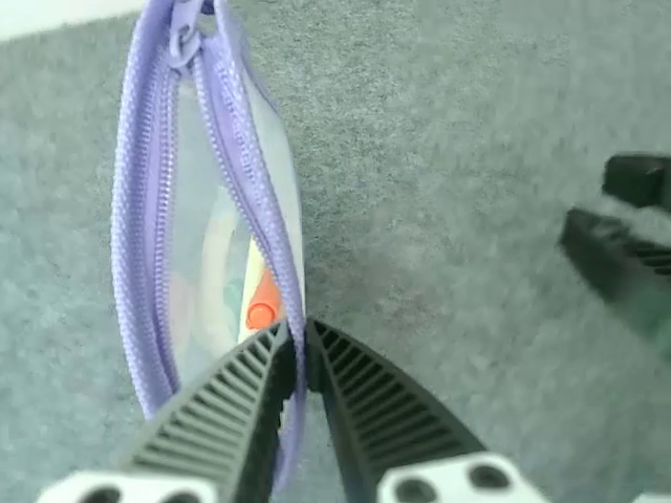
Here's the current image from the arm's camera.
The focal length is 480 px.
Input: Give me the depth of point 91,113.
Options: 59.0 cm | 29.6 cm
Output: 29.6 cm
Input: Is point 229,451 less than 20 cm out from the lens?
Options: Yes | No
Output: Yes
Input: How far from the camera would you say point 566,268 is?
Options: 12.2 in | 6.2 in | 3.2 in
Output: 12.2 in
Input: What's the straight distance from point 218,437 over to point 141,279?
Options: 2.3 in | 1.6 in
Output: 2.3 in
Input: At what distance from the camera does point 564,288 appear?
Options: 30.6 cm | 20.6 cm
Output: 30.6 cm
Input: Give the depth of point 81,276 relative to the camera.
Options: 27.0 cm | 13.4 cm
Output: 27.0 cm
